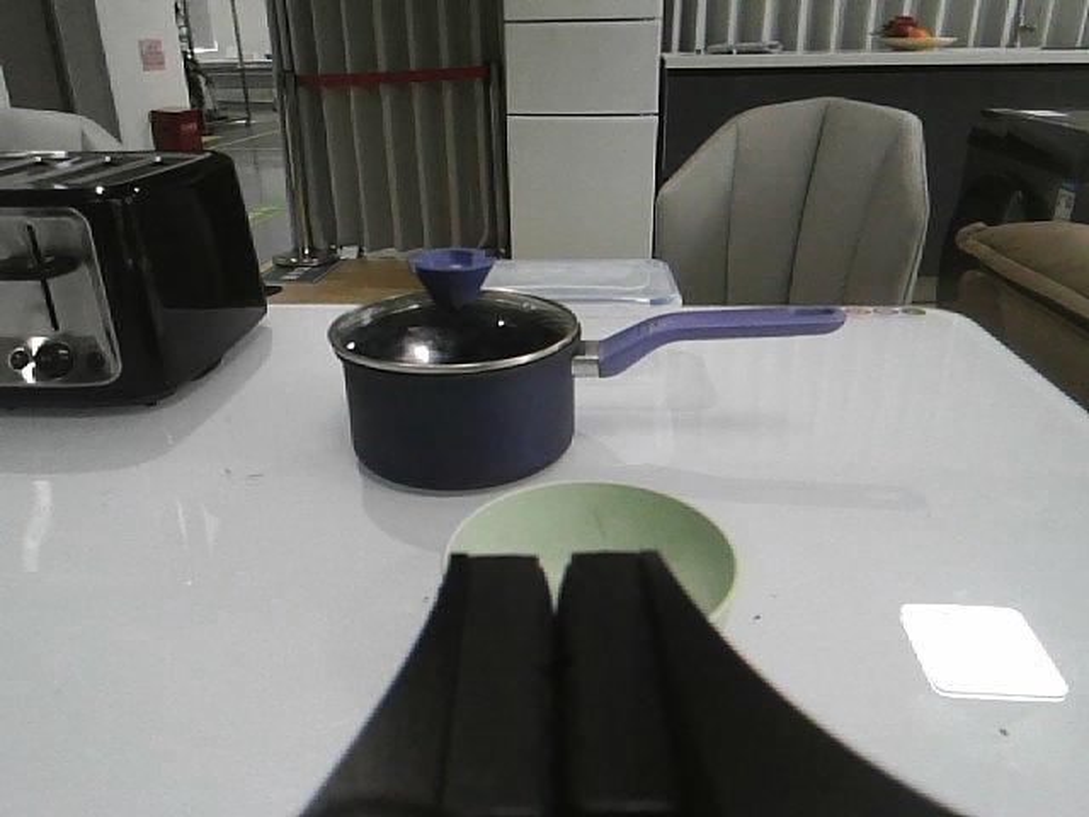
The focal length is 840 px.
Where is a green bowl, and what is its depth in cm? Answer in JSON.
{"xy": [557, 519], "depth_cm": 44.5}
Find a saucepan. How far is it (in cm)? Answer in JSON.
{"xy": [460, 370], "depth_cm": 51.9}
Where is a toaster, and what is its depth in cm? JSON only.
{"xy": [130, 276], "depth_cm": 64.4}
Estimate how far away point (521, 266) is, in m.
0.804
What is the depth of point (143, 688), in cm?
39.1
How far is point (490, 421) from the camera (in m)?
0.539
